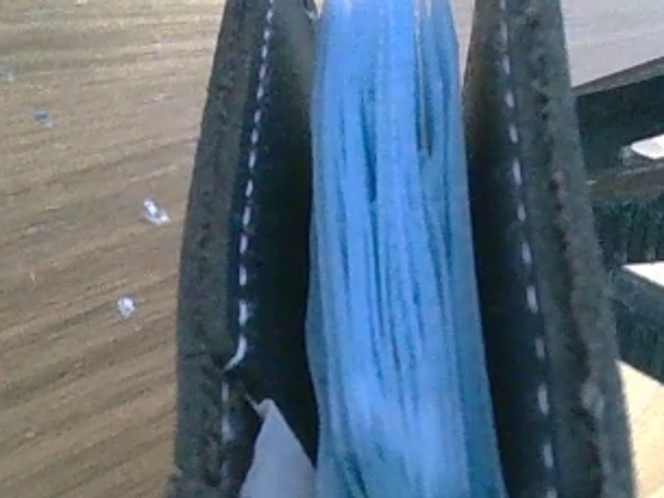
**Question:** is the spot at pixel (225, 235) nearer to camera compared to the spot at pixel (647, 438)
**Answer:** Yes

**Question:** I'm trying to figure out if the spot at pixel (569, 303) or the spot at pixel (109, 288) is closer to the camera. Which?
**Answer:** spot at pixel (569, 303)

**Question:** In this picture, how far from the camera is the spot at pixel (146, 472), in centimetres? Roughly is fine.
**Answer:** 14

